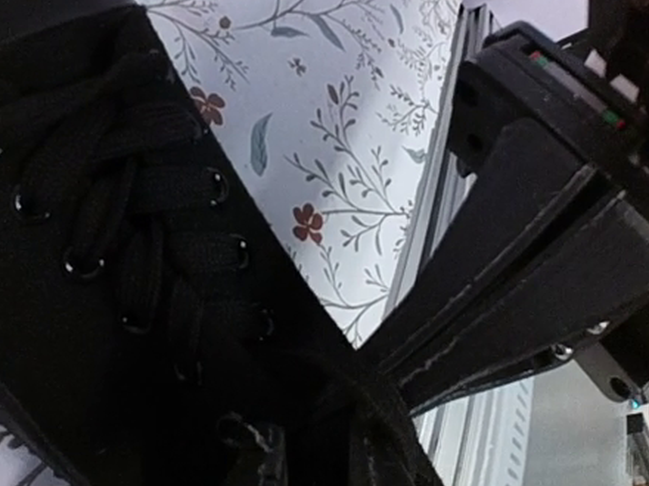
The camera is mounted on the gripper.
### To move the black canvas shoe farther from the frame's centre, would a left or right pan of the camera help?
right

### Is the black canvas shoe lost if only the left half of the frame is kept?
no

